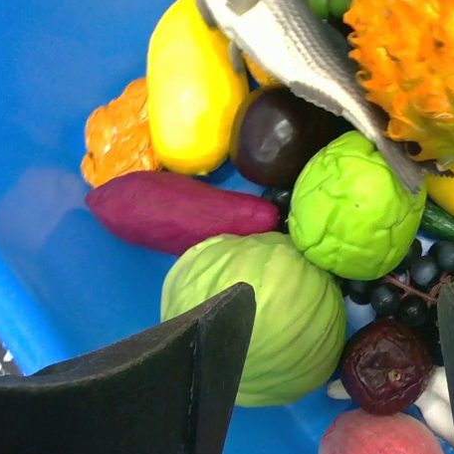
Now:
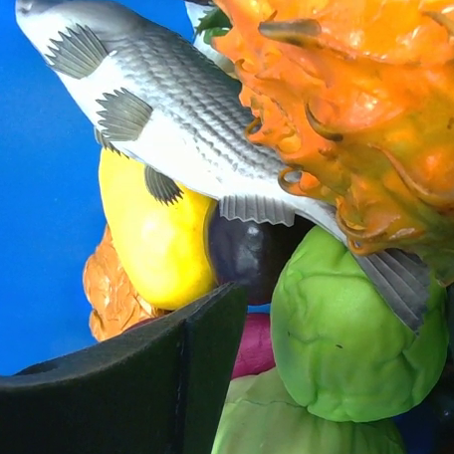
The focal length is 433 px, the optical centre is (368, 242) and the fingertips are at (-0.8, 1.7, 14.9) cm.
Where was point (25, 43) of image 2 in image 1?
out of view
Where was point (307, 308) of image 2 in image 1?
[341, 175]
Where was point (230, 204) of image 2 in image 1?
[299, 87]
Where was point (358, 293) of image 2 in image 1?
[381, 176]
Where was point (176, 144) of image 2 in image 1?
[270, 32]
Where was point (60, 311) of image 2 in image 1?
[55, 147]
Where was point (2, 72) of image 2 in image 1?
out of view
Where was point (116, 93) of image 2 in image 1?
out of view
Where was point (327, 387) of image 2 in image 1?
[334, 233]
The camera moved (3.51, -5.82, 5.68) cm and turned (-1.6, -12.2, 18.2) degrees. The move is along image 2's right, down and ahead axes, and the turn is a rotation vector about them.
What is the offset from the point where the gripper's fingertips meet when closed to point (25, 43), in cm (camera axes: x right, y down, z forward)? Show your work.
Same point in image 1: out of view, so can't triangulate
Estimated depth ≈ 19.0 cm
Right of the camera ≈ -15.3 cm
Down from the camera ≈ -8.9 cm
From the fingertips = (right, down, depth) − fingertips = (-15.3, -8.9, 19.0) − (-0.8, 1.7, 14.9) = (-14.5, -10.6, 4.1) cm
Between the fingers? no
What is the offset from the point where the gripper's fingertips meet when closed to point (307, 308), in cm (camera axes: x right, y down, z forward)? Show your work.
Same point in image 1: (341, 175)
Lens distortion: small
With the camera's turn undone = (341, 175) rotated by (1.6, 12.2, -18.2) degrees = (410, 160)
Disparity in y = 160 − 308 = -148 px
Pixels from centre = 160 − 242 = -82 px
Depth = (focal length × move down − pixels from centre × move ahead) ÷ disparity = (433 × (-5.82) − (-82) × 5.68) ÷ (-148) = (-2520.06 − (-465.76)) ÷ (-148) = -2054.3 ÷ (-148) = 13.9 cm
Right of the camera = (x − centre x) × depth ÷ focal length = (307 − 368) × 13.9 ÷ 433 = -2.0 cm
Down from the camera = (y − centre y) × depth ÷ focal length = (308 − 242) × 13.9 ÷ 433 = 2.1 cm
From the fingertips = (right, down, depth) − fingertips = (-2.0, 2.1, 13.9) − (-0.8, 1.7, 14.9) = (-1.2, 0.4, -1.0) cm
Between the fingers? yes
